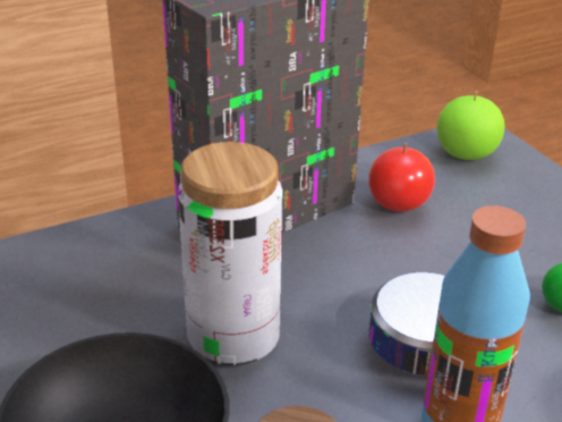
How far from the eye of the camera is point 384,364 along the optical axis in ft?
2.078

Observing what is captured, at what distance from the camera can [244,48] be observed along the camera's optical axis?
0.644 m

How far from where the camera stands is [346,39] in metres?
0.702

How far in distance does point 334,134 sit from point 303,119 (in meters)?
0.043

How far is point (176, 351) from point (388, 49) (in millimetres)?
2451

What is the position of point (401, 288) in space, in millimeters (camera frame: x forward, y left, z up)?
(651, -91, -58)

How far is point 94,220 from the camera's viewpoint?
77.9cm

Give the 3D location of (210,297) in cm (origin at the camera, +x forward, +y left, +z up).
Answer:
(59.0, 4.8, -5.9)

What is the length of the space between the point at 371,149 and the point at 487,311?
409mm

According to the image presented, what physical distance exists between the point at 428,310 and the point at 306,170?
0.180 metres

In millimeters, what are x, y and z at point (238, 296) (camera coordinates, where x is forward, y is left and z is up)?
(587, 29, -58)

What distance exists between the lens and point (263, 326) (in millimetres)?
613

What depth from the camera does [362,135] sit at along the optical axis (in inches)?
95.61

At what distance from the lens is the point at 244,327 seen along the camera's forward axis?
23.76 inches

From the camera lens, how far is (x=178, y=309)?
68.1 cm

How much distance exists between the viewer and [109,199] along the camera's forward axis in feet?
6.764
